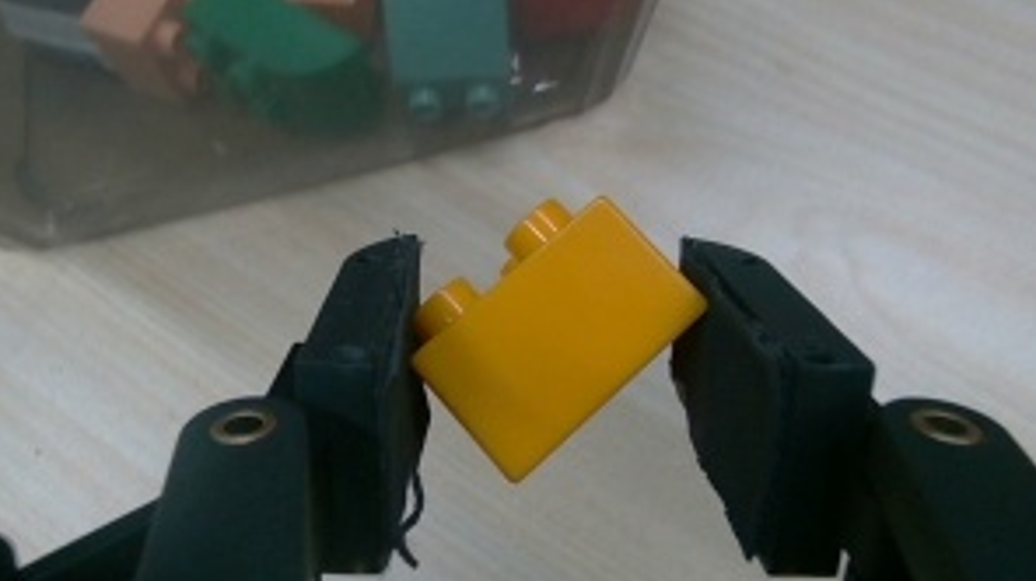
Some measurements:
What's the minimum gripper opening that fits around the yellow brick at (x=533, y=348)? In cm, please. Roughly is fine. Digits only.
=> 2
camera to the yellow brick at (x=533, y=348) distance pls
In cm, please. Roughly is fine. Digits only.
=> 9
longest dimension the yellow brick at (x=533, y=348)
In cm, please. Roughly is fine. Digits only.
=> 3
